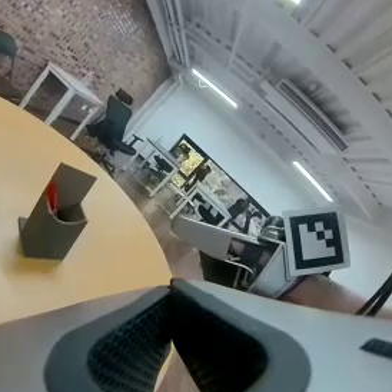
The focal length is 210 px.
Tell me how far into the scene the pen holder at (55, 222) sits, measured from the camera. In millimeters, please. about 307 millimeters
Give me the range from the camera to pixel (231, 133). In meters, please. about 4.505 meters
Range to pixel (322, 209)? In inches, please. about 8.1 inches
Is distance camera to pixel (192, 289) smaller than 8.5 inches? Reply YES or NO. YES
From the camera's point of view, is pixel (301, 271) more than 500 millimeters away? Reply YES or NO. NO
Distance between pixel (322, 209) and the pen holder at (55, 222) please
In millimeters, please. about 372 millimeters
